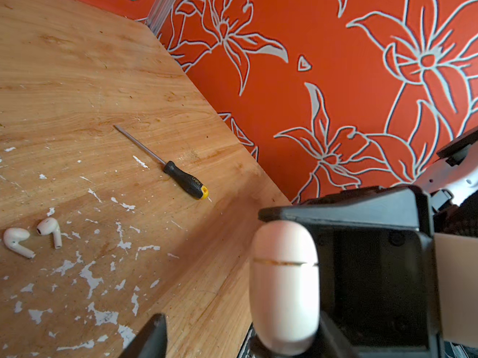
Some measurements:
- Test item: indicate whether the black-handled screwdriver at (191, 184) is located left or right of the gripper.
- left
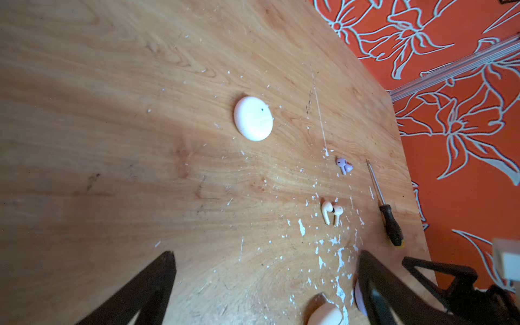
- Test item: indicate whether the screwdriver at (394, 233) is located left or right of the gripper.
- right
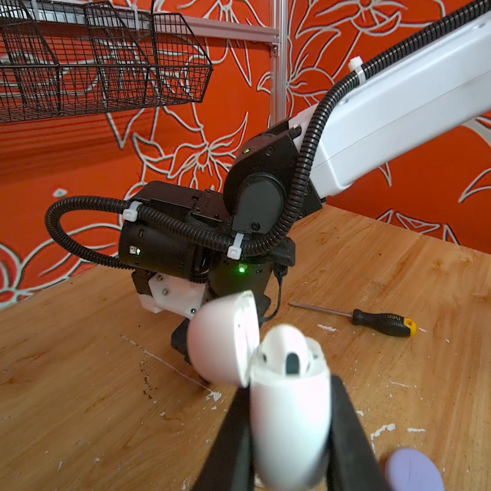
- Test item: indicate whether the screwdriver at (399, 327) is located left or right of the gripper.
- right
